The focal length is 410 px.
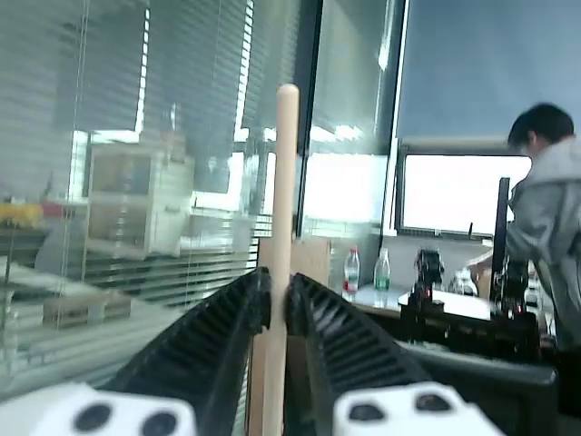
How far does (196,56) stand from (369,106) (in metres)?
1.120

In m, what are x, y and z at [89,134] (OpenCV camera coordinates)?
(-0.390, -0.155, 0.762)

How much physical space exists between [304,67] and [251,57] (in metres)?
0.300

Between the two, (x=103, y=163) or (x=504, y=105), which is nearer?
(x=103, y=163)

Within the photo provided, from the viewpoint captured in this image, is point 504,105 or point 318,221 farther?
point 504,105

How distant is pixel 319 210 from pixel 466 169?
3.448 feet

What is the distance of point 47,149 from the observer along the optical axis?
27.52 inches

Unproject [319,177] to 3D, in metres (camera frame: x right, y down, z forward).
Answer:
(0.073, -0.157, 1.569)

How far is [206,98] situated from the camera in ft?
3.290

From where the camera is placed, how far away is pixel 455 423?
72mm

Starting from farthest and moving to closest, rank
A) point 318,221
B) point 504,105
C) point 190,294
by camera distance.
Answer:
point 504,105 → point 318,221 → point 190,294

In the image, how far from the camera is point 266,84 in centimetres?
120.3

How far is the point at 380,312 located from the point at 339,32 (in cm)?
109.7

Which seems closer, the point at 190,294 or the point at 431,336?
the point at 190,294

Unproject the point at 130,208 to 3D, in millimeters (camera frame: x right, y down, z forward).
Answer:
(-354, -21, 856)

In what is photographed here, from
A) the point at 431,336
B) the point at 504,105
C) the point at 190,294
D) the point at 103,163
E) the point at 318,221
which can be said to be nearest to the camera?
the point at 103,163

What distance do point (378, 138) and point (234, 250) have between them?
46.01 inches

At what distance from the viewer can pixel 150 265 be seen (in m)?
0.915

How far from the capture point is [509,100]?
6.829ft

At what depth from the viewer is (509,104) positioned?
2.082m

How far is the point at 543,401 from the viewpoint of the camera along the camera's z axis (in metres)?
0.472

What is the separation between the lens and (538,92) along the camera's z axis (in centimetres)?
201.8

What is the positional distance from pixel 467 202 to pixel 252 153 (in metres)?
1.456
